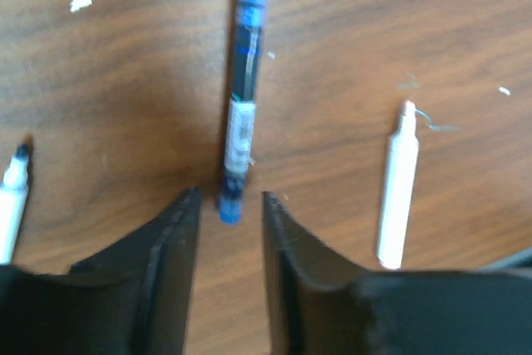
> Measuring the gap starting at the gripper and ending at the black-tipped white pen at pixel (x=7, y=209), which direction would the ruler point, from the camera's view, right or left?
left
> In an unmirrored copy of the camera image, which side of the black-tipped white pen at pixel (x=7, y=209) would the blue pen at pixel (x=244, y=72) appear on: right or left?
right
